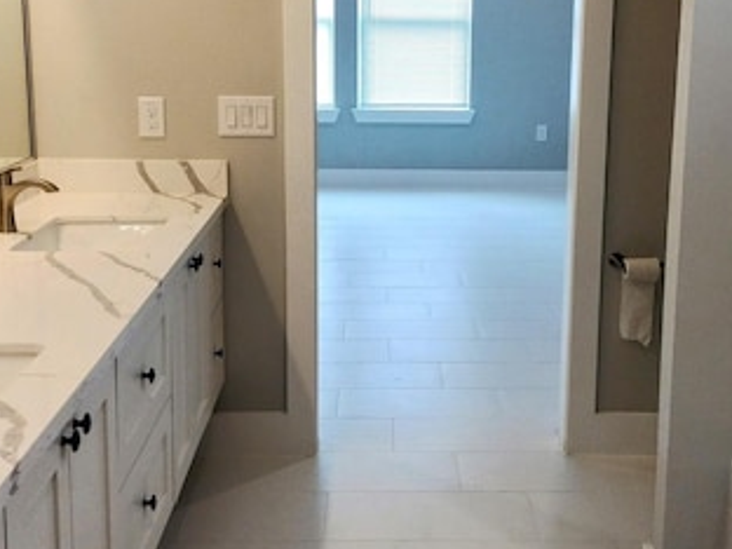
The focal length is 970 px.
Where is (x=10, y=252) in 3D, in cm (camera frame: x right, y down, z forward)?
(-82, -6, 228)

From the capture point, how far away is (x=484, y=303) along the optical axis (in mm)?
4706

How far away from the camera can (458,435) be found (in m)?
3.28

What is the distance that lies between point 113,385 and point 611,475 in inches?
71.1

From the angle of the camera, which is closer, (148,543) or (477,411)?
(148,543)

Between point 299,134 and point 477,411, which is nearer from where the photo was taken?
point 299,134

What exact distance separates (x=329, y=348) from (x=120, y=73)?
1.64 meters

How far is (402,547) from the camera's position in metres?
2.61

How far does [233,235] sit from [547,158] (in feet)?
16.8

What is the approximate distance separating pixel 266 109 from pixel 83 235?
2.12ft

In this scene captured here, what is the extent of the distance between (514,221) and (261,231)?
3.74 metres

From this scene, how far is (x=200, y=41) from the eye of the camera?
283 cm

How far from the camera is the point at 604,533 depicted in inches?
106

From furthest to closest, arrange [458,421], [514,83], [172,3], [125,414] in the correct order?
[514,83] → [458,421] → [172,3] → [125,414]

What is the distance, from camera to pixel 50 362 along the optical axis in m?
1.54

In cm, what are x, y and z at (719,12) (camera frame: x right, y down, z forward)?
(71, -53, 189)

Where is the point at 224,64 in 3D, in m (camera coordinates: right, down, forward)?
(-0.42, -0.62, 2.85)

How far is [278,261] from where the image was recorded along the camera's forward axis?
3010 mm

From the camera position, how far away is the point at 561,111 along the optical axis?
7526 mm

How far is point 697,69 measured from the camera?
192 cm

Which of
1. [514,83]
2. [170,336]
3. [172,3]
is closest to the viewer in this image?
[170,336]

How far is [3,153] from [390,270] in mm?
2844

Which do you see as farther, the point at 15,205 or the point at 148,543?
the point at 15,205
